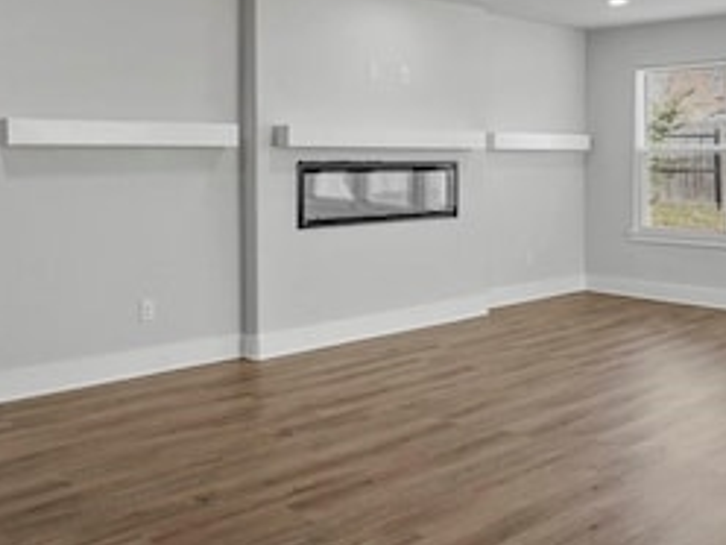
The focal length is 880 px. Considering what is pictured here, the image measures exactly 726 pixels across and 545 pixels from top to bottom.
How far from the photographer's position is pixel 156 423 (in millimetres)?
4444

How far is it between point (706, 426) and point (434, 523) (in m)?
1.73

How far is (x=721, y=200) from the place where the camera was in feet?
24.8

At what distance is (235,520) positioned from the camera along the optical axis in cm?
329

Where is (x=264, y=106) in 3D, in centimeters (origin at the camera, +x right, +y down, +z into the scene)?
(-63, -109, 567)

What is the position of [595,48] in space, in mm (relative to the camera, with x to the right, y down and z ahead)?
(2261, -2179, 8226)

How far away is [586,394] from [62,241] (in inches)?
118

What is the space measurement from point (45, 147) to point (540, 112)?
4.59 m

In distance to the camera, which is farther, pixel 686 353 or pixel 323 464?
pixel 686 353

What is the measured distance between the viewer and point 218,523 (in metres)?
3.27

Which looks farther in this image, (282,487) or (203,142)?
(203,142)

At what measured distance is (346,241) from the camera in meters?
6.23

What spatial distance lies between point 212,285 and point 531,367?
2.05m

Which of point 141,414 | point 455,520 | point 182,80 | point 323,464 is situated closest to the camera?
point 455,520

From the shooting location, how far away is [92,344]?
5.21 metres

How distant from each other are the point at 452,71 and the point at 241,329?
2645 mm

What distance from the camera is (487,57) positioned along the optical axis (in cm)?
720

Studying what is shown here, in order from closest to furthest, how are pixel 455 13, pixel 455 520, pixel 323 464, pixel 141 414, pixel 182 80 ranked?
pixel 455 520 < pixel 323 464 < pixel 141 414 < pixel 182 80 < pixel 455 13

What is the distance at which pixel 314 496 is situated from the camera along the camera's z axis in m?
3.49

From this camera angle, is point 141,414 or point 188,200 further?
point 188,200

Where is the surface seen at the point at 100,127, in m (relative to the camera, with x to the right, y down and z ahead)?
(-1.45, -0.83, 4.95)

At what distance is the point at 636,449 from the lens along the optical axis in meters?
3.93

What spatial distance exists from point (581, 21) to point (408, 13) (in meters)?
2.08
